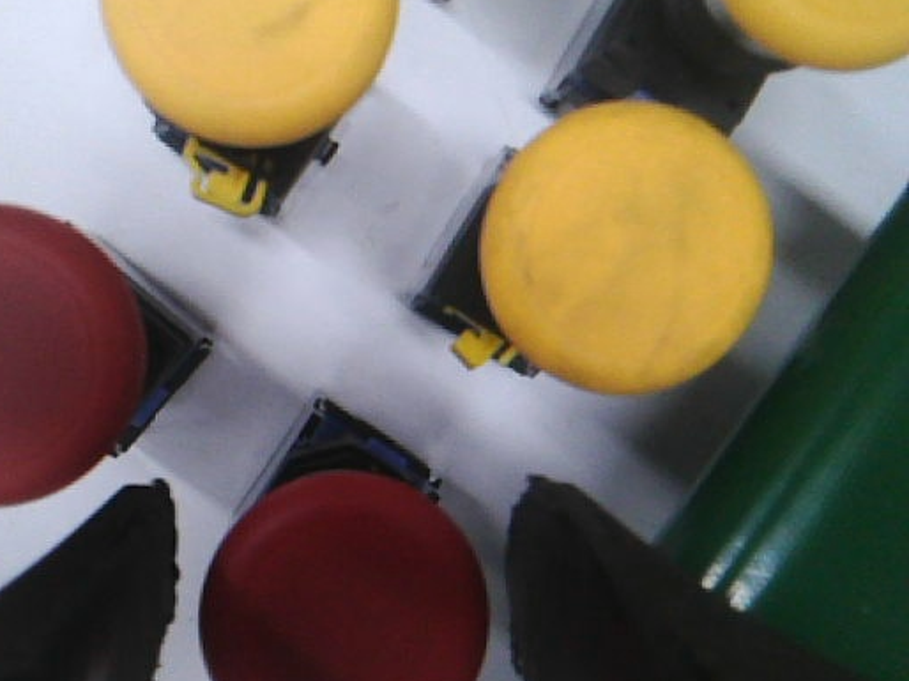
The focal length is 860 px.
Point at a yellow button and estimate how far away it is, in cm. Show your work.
Pixel: (628, 230)
Edge pixels: (562, 377), (693, 116)
Apparent size = √((693 − 562)² + (377 − 116)²) = 292 px
Real size ≈ 3.8 cm
Depth = focal length × real size ÷ apparent size = 860 × 3.8 ÷ 292 = 11.2 cm
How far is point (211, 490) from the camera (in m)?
0.187
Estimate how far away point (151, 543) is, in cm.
11.2
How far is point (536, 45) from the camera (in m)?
0.187
